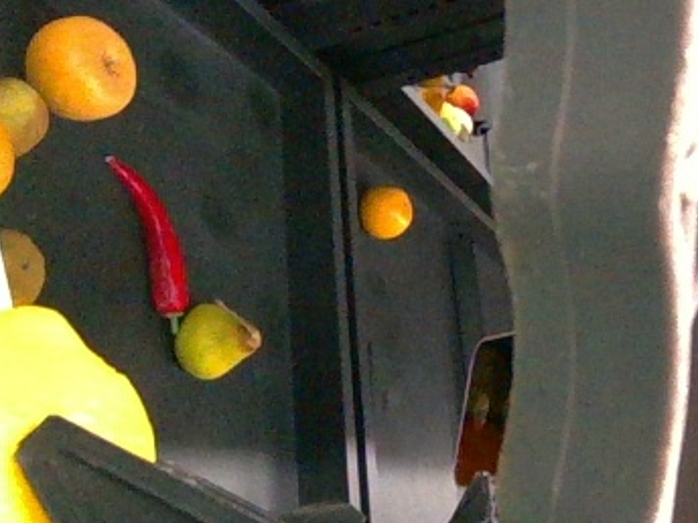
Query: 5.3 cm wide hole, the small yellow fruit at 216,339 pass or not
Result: no
